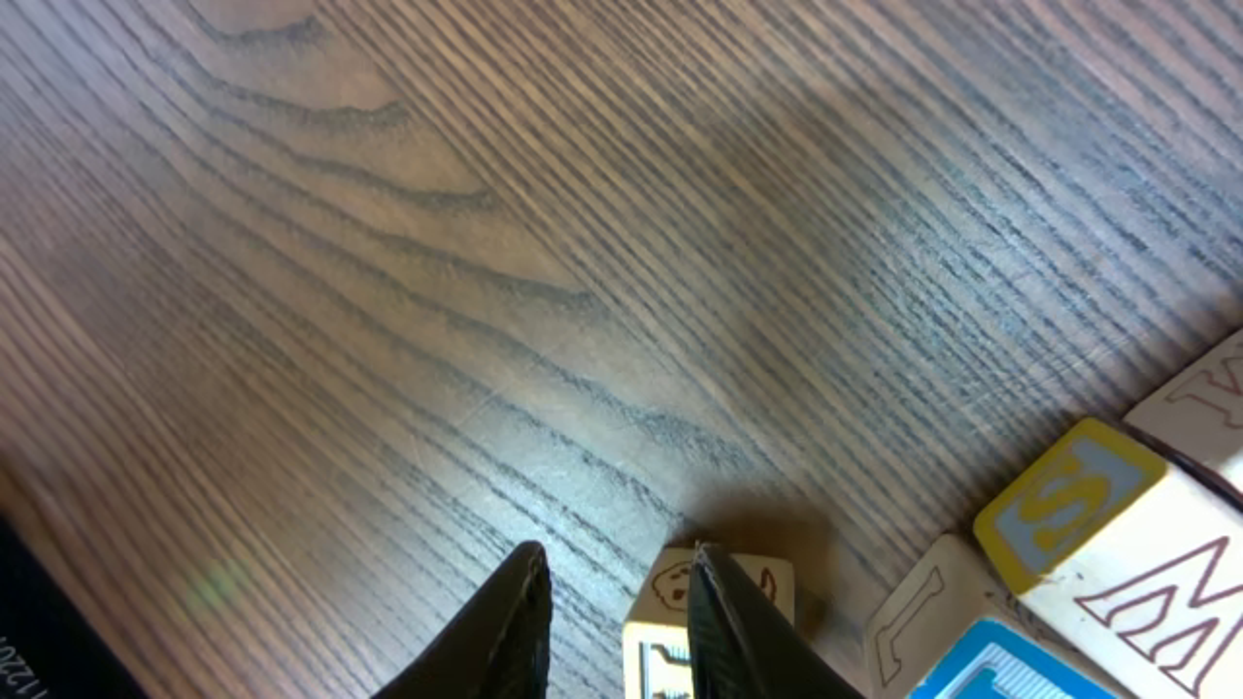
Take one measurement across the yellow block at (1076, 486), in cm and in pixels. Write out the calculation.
True span ≈ 2.9 cm
Edges: (993, 558), (1133, 439)
Span in pixels = √((1133 − 993)² + (558 − 439)²) = 184 px
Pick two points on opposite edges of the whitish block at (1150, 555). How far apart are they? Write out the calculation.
True span ≈ 2.9 cm
Edges: (1078, 645), (1205, 488)
Span in pixels = √((1205 − 1078)² + (645 − 488)²) = 202 px
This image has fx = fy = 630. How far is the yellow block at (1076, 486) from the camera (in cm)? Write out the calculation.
Depth = focal length × true span ÷ span in pixels = 630 × 2.9 ÷ 184 = 9.9 cm
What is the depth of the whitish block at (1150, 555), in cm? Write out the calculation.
Depth = focal length × true span ÷ span in pixels = 630 × 2.9 ÷ 202 = 9.0 cm
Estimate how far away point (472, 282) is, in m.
0.149
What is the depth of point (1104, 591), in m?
0.092
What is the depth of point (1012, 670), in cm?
9.8
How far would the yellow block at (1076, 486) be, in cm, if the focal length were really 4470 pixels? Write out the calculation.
Depth = focal length × true span ÷ span in pixels = 4470 × 2.9 ÷ 184 = 70.5 cm
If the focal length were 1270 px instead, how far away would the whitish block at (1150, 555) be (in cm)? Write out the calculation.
Depth = focal length × true span ÷ span in pixels = 1270 × 2.9 ÷ 202 = 18.2 cm
